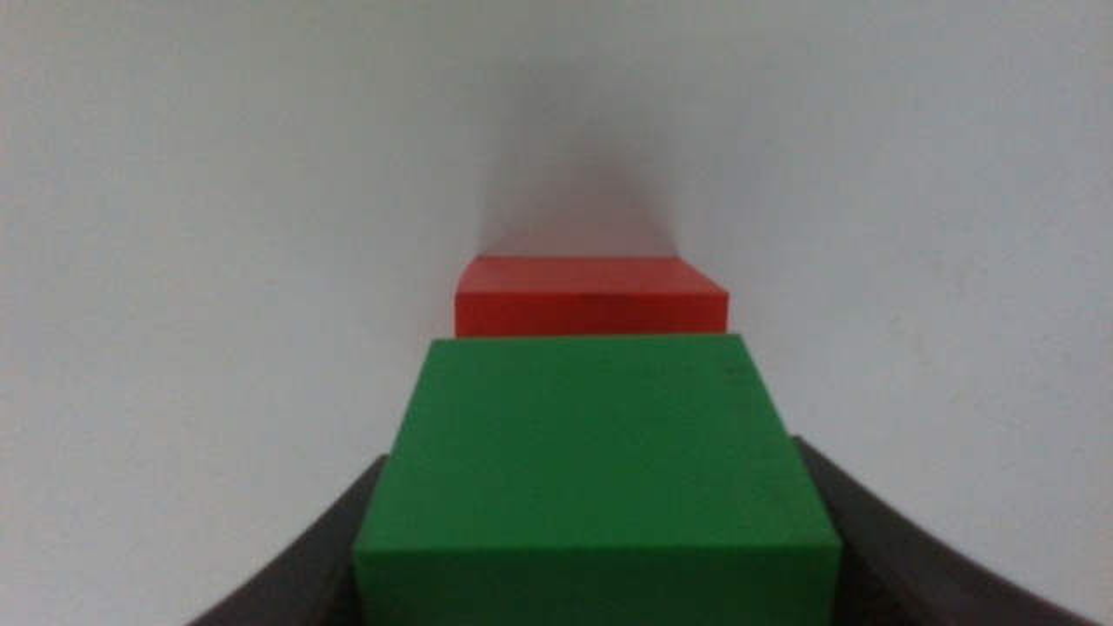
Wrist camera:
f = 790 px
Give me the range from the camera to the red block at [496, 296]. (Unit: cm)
14.3
